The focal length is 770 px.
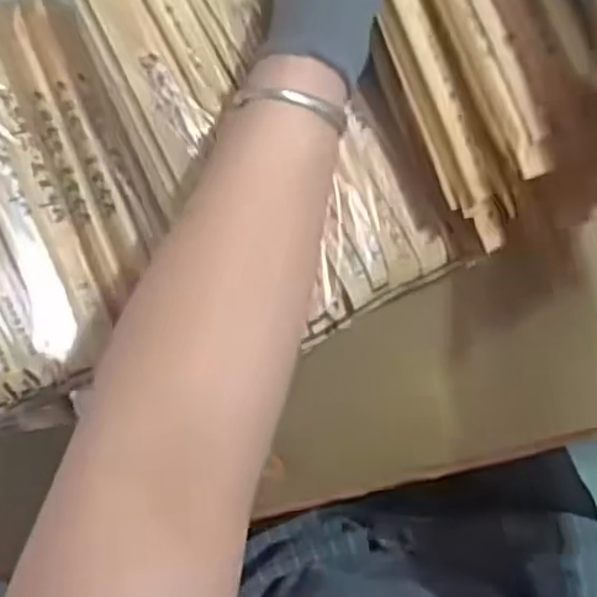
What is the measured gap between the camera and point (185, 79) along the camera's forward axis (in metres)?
0.39

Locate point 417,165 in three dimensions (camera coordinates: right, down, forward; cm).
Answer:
(6.7, -7.6, 43.5)

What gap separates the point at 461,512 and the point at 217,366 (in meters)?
0.24

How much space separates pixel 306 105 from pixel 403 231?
0.339 feet

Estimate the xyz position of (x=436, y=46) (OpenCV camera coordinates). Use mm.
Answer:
(73, -133, 397)

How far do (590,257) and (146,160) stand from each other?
0.860ft

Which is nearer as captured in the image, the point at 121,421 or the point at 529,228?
the point at 121,421

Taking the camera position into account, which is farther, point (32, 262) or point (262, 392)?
point (32, 262)

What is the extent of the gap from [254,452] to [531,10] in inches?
10.55

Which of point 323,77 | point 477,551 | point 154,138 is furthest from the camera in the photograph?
point 477,551

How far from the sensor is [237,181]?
332 mm

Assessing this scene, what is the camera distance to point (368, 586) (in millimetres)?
457

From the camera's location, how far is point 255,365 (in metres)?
0.33

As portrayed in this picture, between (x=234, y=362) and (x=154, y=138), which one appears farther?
(x=154, y=138)

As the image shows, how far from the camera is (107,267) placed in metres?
0.43

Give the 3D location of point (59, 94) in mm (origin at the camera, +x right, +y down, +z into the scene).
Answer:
(-137, -117, 425)

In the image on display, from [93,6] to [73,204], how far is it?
11.1 centimetres

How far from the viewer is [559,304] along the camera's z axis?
0.47m

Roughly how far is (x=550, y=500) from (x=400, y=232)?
0.20m

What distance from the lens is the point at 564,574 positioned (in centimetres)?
48.6

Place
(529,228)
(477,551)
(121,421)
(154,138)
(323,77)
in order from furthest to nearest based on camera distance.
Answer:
(477,551), (529,228), (154,138), (323,77), (121,421)

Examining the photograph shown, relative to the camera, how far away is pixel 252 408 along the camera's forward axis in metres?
0.32

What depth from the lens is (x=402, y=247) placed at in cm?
41.8
